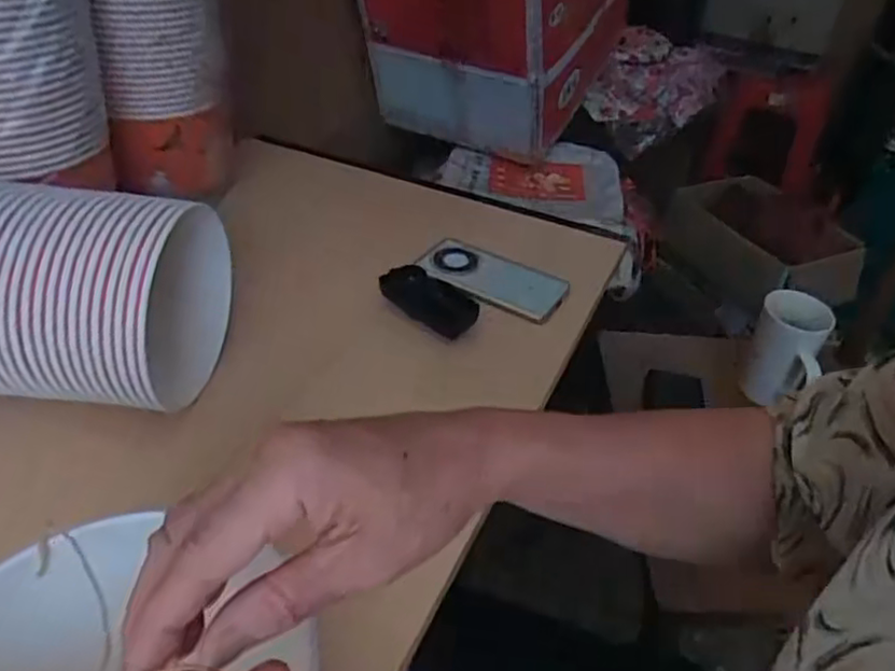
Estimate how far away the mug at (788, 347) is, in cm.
90.4
